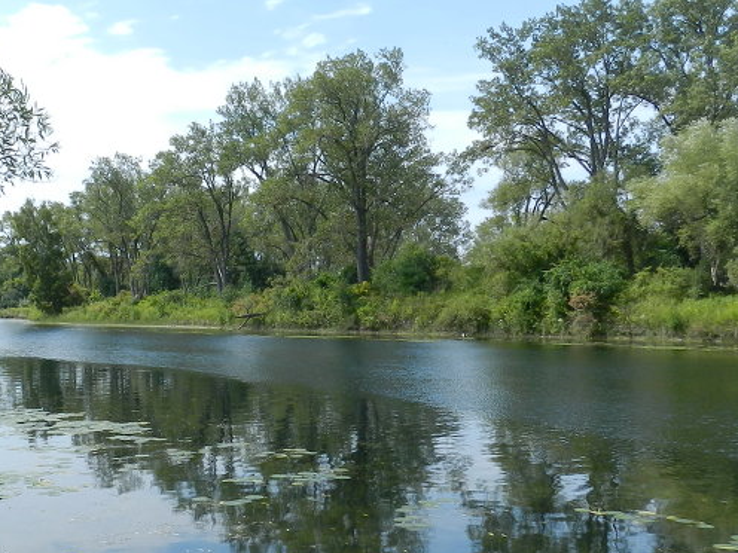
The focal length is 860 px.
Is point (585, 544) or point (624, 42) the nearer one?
point (585, 544)

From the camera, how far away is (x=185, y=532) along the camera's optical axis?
26.3 feet

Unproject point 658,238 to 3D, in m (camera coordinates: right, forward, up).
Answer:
(13.11, 42.54, 1.63)

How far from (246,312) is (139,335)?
739 centimetres

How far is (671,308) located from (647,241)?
6.45 meters

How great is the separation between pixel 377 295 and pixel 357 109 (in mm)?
10624

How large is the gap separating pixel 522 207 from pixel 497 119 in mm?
6084

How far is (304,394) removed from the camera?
1973 centimetres

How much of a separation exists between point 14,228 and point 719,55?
5751cm

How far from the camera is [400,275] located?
49.0m

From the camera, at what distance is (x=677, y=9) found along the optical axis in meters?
48.1

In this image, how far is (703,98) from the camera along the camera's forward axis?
45.1 metres

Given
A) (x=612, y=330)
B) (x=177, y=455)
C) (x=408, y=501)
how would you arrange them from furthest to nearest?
1. (x=612, y=330)
2. (x=177, y=455)
3. (x=408, y=501)

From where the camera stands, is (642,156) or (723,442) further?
(642,156)

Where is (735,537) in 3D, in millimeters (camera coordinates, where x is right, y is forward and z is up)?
(3331, 8405, -2435)

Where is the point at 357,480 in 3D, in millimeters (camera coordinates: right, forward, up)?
(-158, 10518, -2527)

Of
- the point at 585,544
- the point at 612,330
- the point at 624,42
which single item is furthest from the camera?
the point at 624,42

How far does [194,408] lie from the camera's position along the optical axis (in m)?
17.1

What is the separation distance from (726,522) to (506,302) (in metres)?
34.4

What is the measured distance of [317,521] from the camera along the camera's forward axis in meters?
8.61

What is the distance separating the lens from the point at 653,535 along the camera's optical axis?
8.42m

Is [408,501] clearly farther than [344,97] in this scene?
No

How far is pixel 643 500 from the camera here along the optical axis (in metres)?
9.87
